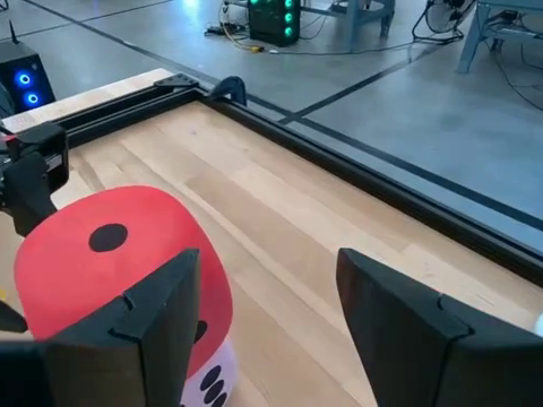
<question>how far the surface at 455,303 from the red die located at 118,271
A: 57.8 centimetres B: 26.3 centimetres C: 12.0 centimetres D: 5.5 centimetres</question>
<answer>C</answer>
<question>depth from camera for the red die located at 118,271
A: 9.0 centimetres B: 14.4 centimetres</question>
<answer>B</answer>
<question>Need the closer of the surface at 513,161 and the surface at 263,378 to the camera.
A: the surface at 263,378 B: the surface at 513,161</question>
<answer>A</answer>
<question>What is the depth value of the surface at 432,58?
A: 152.2 centimetres B: 306.9 centimetres</question>
<answer>B</answer>
<question>Using depth, how far is the surface at 263,378 from the surface at 513,161?
A: 130.4 centimetres B: 346.8 centimetres C: 80.0 centimetres D: 212.7 centimetres</question>
<answer>D</answer>
<question>Not the pixel distance, the real one: how far is the surface at 432,58 from the surface at 387,299?
A: 625.9 centimetres B: 346.0 centimetres</question>
<answer>B</answer>
<question>camera to the surface at 20,152 distance pls
A: 6.6 centimetres B: 23.3 centimetres C: 12.3 centimetres D: 43.8 centimetres</question>
<answer>B</answer>
